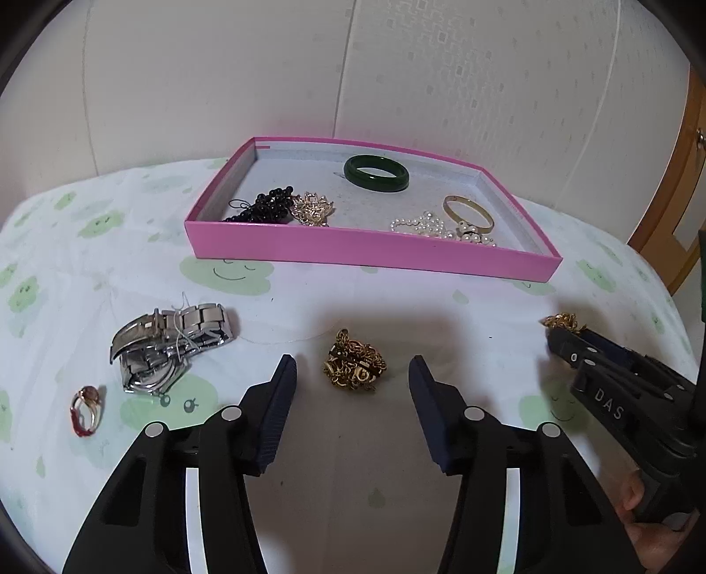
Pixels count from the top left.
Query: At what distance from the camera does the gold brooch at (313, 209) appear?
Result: approx. 20.4 cm
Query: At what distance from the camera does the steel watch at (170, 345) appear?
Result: approx. 10.8 cm
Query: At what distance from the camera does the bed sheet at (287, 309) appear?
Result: approx. 14.9 cm
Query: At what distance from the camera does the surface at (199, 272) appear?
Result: approx. 15.7 cm
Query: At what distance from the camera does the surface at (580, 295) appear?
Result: approx. 20.6 cm
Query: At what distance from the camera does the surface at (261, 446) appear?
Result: approx. 6.6 cm
